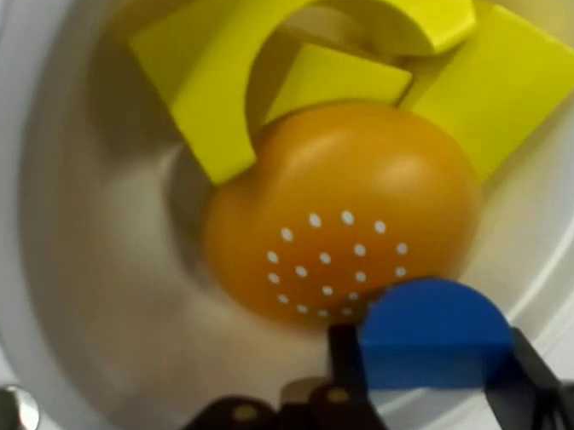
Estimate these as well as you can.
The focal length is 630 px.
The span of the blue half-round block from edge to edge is 3.7 centimeters.
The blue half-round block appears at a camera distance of 15.1 centimeters.
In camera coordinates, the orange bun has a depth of 14.4 centimeters.
